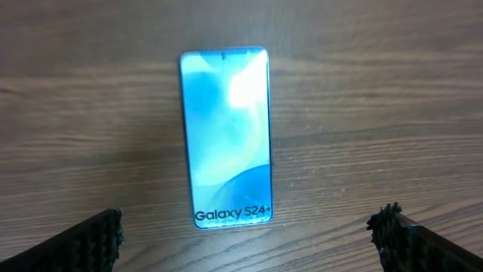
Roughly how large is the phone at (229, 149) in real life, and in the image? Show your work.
Actual size: about 15.7 cm
Opposite edges: (223, 49), (235, 225)
Size in pixels = sqrt((235 - 223)^2 + (225 - 49)^2) = 176 px
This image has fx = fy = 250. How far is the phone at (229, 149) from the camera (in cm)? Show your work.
Distance from the camera = focal length * actual size / size in pixels = 250 * 15.7 / 176 = 22.3 cm
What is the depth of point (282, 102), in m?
0.226
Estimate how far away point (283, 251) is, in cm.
25.1
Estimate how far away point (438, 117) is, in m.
0.249
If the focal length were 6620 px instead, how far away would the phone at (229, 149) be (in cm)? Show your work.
Distance from the camera = focal length * actual size / size in pixels = 6620 * 15.7 / 176 = 590.5 cm
